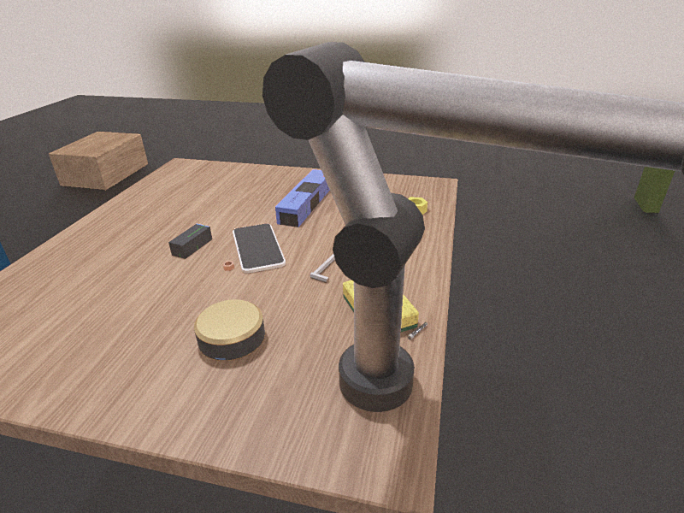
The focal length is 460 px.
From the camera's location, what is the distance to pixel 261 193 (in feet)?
3.209

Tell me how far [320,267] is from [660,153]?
0.476m

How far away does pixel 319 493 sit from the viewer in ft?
1.388

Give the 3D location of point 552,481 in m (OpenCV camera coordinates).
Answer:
(0.635, 0.679, 1.390)

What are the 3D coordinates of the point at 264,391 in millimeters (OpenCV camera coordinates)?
(-88, 153, 523)

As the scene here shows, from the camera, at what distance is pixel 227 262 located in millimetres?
738

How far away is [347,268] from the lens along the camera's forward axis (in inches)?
16.31

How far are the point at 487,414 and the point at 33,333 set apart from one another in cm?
142.0

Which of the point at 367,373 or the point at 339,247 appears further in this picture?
the point at 367,373

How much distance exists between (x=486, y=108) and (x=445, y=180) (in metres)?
0.689

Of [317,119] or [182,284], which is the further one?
[182,284]

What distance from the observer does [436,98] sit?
34.6cm

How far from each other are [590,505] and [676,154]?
135.2 centimetres

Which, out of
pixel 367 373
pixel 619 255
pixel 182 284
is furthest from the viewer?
pixel 619 255

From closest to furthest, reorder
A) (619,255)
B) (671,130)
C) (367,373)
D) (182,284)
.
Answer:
(671,130), (367,373), (182,284), (619,255)

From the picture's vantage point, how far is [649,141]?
13.16 inches

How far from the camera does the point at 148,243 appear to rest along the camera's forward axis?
0.810 metres

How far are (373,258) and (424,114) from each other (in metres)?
0.124

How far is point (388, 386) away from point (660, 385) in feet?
5.547

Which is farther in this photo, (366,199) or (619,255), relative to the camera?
(619,255)

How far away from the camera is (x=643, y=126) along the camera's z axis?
0.332 meters

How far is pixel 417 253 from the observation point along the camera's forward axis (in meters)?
0.765

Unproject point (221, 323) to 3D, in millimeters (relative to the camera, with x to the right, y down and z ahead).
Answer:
(-148, 83, 570)
